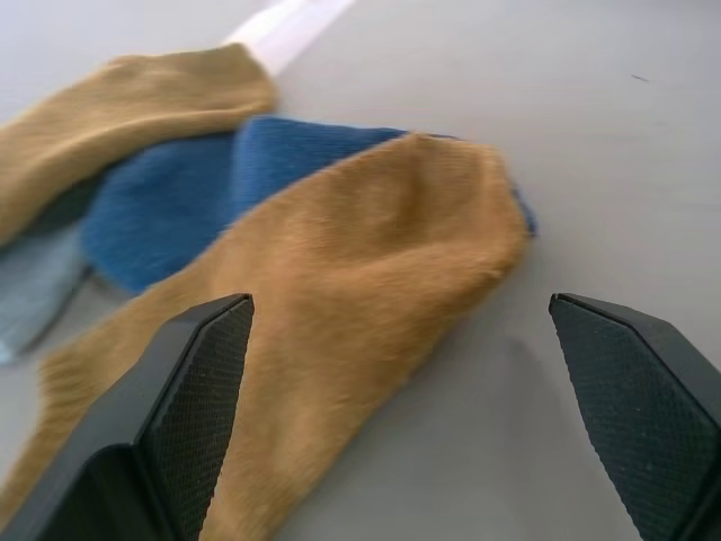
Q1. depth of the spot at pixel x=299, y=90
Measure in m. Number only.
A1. 0.196

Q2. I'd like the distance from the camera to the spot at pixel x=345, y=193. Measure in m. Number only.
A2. 0.125

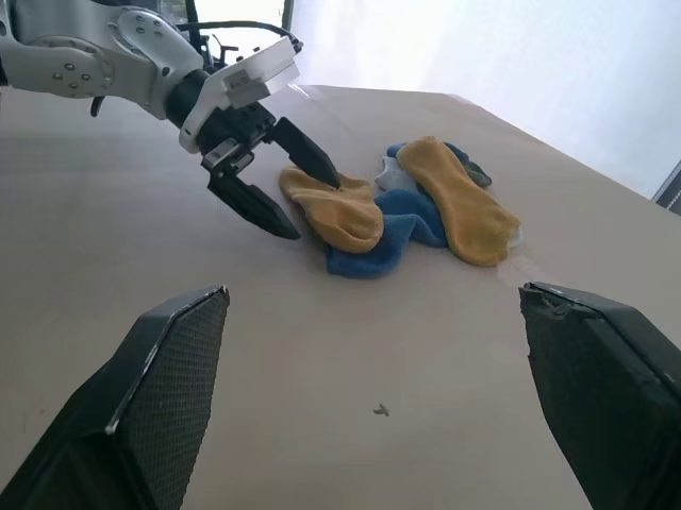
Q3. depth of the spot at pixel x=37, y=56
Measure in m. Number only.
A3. 0.269

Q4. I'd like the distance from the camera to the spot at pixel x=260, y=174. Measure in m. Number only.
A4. 0.422

